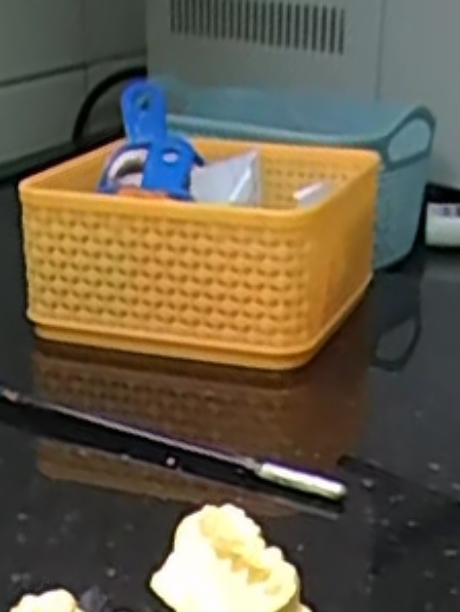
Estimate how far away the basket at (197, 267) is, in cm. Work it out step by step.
Edges: (22, 238), (372, 263)
Real size ≈ 15.9 cm
Apparent size = √((372 − 22)² + (263 − 238)²) = 351 px
Focal length ≈ 1170 px
Depth = focal length × real size / apparent size = 1170 × 15.9 / 351 = 53.0 cm
